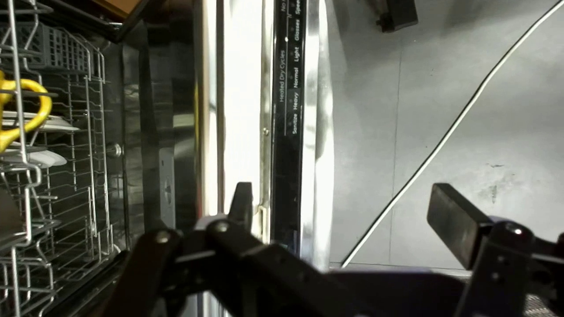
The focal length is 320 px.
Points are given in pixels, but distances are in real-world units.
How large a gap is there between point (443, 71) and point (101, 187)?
0.945 meters

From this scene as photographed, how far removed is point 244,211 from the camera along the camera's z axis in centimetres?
12.6

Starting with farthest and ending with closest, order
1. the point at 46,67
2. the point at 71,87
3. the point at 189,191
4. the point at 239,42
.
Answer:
1. the point at 71,87
2. the point at 46,67
3. the point at 189,191
4. the point at 239,42

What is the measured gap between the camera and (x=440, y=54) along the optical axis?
2.978 ft

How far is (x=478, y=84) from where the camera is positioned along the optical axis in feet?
2.986

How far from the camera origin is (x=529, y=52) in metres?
0.887

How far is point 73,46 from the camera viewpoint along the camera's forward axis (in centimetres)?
63.4

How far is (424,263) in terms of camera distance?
0.982 meters

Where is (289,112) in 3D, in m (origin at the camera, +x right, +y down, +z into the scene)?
(0.005, -0.039, 0.271)

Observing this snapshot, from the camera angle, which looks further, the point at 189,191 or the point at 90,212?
the point at 90,212

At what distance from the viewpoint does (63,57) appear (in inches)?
23.93

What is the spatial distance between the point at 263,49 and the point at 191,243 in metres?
0.192

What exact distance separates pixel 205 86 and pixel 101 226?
2.166 ft

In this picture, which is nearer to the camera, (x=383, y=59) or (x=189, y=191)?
(x=189, y=191)

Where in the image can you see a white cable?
(423, 167)

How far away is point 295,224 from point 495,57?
913mm

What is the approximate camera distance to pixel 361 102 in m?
0.938

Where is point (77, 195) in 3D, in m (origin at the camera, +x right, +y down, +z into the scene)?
(-0.465, 0.082, 0.733)
